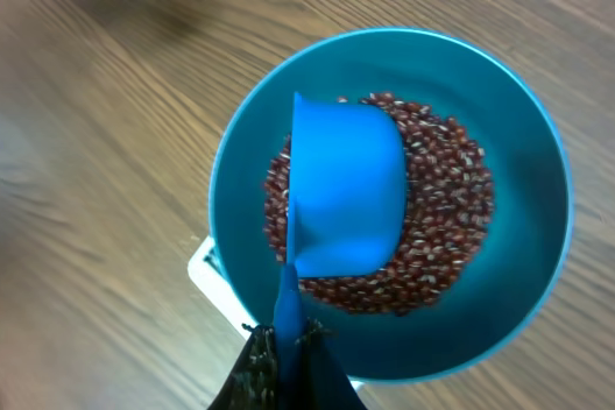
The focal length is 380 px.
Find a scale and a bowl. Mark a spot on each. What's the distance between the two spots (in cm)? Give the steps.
Scale: pixel (206, 270), depth ≈ 29.7 cm
Bowl: pixel (523, 128), depth ≈ 17.2 cm
Offset across the image ≈ 19.5 cm
Depth offset = 29.7 − 17.2 = 12.5 cm
Straight-line distance = √(offset across the image² + depth offset²) = √(19.5² + 12.5²) = 23.2 cm
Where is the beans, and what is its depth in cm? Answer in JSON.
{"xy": [449, 238], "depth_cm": 21.6}
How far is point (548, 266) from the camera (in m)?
0.159
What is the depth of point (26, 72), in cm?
38.0
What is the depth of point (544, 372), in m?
0.243
